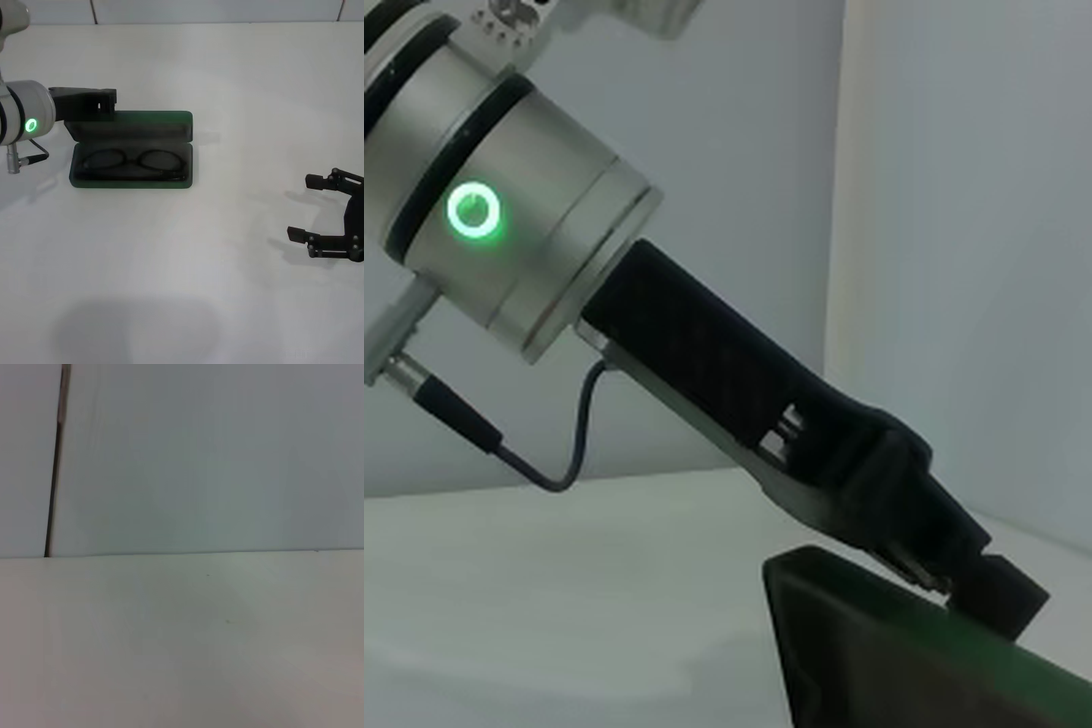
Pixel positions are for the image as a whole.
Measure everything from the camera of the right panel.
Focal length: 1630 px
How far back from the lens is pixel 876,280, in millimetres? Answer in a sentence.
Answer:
Looking through the camera, pixel 876,280 is about 949 mm away.
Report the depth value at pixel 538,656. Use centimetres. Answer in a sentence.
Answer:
The range from the camera to pixel 538,656 is 64.1 cm.
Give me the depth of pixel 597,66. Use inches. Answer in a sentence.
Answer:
The camera sees pixel 597,66 at a depth of 34.7 in.
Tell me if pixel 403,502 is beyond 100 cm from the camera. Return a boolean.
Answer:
False
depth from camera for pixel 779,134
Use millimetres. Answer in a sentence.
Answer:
From the viewpoint of this photo, pixel 779,134 is 945 mm away.
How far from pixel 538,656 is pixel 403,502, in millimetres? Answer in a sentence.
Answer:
Measured point to point, pixel 403,502 and pixel 538,656 are 236 mm apart.
